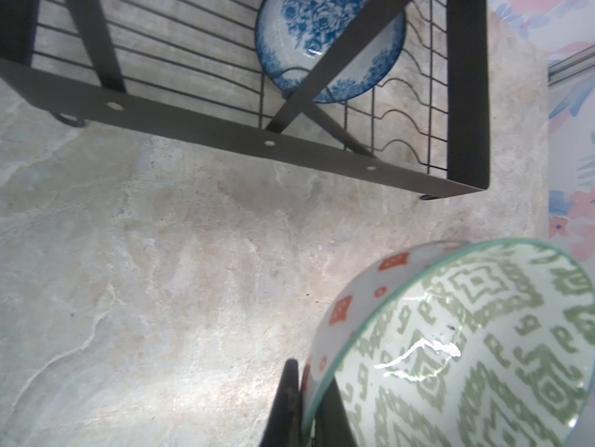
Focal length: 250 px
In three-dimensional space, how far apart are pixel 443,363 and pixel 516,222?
about 17.6 inches
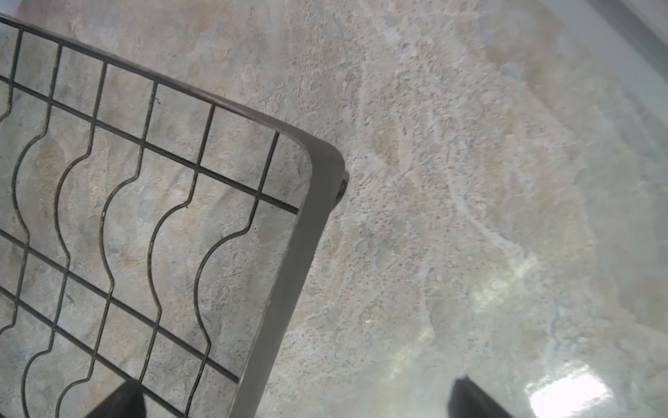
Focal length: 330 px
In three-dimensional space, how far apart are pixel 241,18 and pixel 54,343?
about 9.8 inches
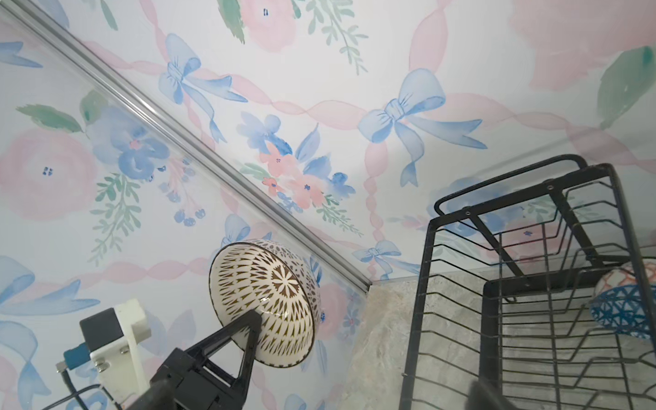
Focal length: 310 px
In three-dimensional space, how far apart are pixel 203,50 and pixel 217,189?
about 11.2 inches
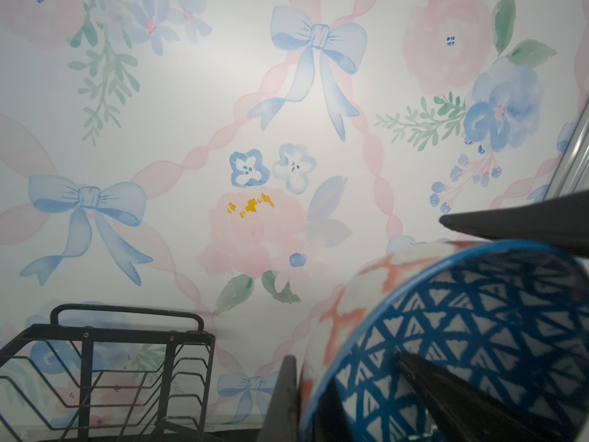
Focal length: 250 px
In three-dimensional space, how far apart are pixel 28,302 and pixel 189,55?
about 16.4 inches
